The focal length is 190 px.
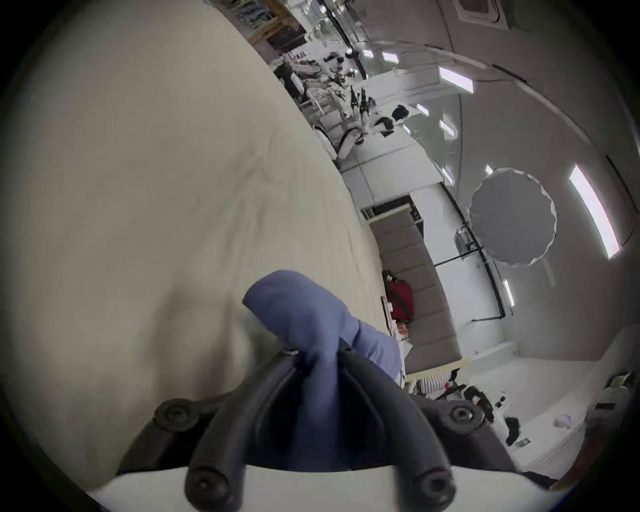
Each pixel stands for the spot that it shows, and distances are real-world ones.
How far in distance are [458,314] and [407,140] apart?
19.138 feet

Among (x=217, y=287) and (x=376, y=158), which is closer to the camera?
(x=217, y=287)

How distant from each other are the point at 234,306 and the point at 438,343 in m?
1.146

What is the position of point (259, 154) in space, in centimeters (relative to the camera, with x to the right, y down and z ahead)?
(-8.3, -14.0, 22.8)

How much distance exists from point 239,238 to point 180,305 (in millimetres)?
80

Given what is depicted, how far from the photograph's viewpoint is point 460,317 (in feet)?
17.281

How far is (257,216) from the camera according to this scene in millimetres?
184

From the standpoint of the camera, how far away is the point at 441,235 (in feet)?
20.202

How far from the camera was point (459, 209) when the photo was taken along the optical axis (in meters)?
6.046

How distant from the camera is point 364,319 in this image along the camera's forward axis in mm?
441

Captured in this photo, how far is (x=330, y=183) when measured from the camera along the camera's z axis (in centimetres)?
63.1

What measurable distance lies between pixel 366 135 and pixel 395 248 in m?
1.691

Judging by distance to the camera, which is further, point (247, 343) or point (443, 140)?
point (443, 140)

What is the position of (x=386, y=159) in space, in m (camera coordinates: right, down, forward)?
(1.199, -1.775, 3.032)

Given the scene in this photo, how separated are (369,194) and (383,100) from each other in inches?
149.26

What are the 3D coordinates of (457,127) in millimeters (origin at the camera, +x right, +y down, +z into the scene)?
(5324, -4988, 4915)

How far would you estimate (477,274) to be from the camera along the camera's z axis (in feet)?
17.472

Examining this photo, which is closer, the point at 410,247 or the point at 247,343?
the point at 247,343

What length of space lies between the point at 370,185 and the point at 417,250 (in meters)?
2.182

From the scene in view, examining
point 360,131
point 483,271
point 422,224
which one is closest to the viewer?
point 360,131

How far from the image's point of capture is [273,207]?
0.722ft

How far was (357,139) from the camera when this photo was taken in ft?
7.341

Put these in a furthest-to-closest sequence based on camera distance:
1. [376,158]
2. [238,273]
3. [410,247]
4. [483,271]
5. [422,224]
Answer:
[483,271]
[422,224]
[376,158]
[410,247]
[238,273]
